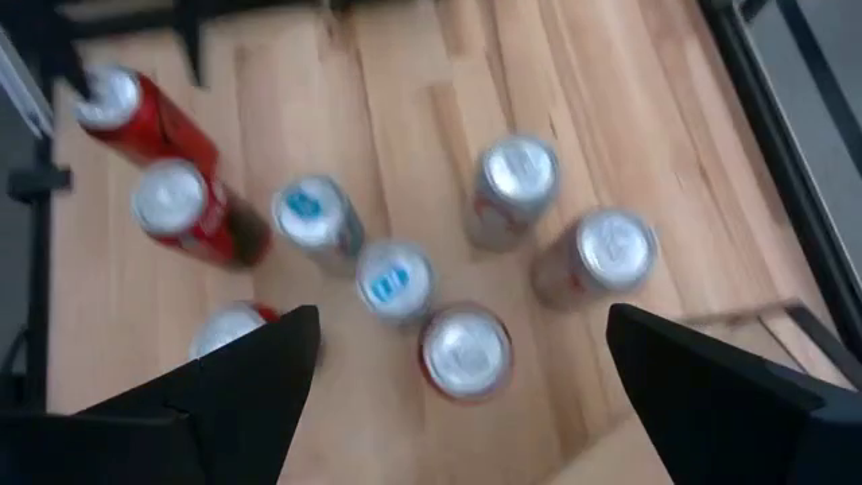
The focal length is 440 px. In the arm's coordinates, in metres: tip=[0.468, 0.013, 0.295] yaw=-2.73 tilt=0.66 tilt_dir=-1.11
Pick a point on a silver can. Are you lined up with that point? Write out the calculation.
Silver can: at (519, 166)
Going straight down, the gripper lands at: (453, 357)
Offset right in the image ≈ 0.048 m
Offset up in the image ≈ 0.133 m
Image right, in the arm's axes = (cos(yaw), sin(yaw)) = (cos(-2.73), sin(-2.73)) = (-0.916, -0.400)
Image up, in the arm's axes = (-sin(yaw), cos(yaw)) = (0.400, -0.916)
Move = offset right · image right + offset up · image up = 0.048 · (-0.916, -0.400) + 0.133 · (0.400, -0.916) = (0.009, -0.141) m
Goal = tip + move = (0.468, 0.013) + (0.009, -0.141) = (0.477, -0.128) m
Length of the move = √(0.009² + (-0.141)²) = 0.141 m
Lined up (within 0.02 m)? 0.141 ≥ 0.02, so no
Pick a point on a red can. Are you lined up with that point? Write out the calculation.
Red can: at (129, 116)
Going straight down, the gripper lands at: (453, 357)
Offset right in the image ≈ -0.245 m
Offset up in the image ≈ 0.176 m
Image right, in the arm's axes = (cos(yaw), sin(yaw)) = (cos(-2.73), sin(-2.73)) = (-0.916, -0.400)
Image up, in the arm's axes = (-sin(yaw), cos(yaw)) = (0.400, -0.916)
Move = offset right · image right + offset up · image up = -0.245 · (-0.916, -0.400) + 0.176 · (0.400, -0.916) = (0.295, -0.063) m
Goal = tip + move = (0.468, 0.013) + (0.295, -0.063) = (0.763, -0.050) m
Length of the move = √(0.295² + (-0.063)²) = 0.302 m
Lined up (within 0.02 m)? 0.302 ≥ 0.02, so no
